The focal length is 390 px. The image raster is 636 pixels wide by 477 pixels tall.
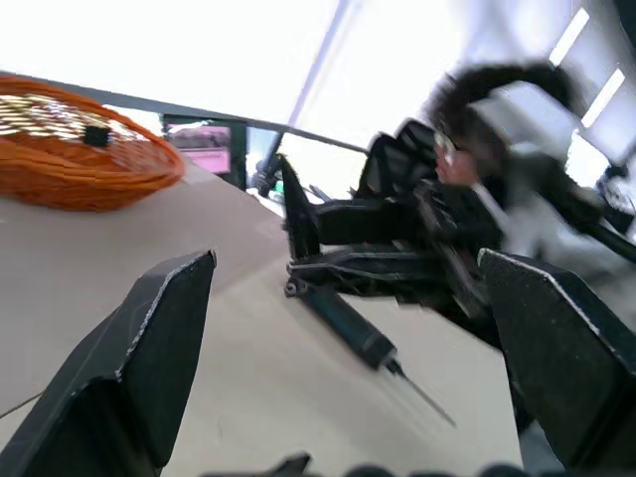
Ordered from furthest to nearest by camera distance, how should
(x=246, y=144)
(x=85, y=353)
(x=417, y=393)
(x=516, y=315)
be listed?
1. (x=246, y=144)
2. (x=417, y=393)
3. (x=516, y=315)
4. (x=85, y=353)

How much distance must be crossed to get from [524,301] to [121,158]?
0.622 metres

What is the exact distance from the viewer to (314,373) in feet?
1.321

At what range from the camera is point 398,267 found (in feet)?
0.573

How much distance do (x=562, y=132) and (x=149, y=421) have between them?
185 millimetres

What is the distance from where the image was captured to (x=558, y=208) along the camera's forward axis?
176mm

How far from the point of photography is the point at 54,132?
53.8 centimetres

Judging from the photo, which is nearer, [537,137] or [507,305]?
[507,305]

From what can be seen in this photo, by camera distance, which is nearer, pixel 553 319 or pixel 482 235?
pixel 553 319

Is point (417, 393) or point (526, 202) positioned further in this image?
point (417, 393)

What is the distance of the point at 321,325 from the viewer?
0.487 m

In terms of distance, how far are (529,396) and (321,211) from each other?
132mm

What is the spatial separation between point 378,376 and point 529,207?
1.041 feet

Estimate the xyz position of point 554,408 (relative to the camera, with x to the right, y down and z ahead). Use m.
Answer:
(0.044, 0.032, 0.072)

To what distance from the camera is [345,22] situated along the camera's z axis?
4.114 ft

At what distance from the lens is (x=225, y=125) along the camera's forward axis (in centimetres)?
100.5

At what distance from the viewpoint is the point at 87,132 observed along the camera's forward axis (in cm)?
56.1

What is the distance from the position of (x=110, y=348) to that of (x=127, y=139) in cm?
62.6

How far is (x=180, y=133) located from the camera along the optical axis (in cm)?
88.9

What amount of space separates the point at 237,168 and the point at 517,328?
1.062 meters

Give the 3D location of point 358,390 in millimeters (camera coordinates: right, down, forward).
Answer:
(43, 161, 407)

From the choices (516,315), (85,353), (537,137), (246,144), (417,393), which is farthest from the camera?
(246,144)

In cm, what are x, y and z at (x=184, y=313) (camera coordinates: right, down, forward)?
(-2.7, 1.6, 8.1)
